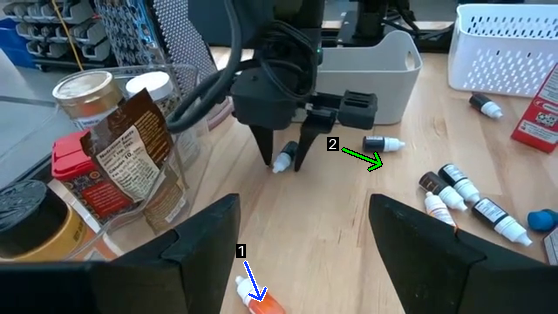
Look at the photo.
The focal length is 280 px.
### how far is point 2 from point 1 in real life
around 7.9 inches

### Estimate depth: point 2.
around 12.9 inches

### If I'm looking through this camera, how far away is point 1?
around 8.2 inches

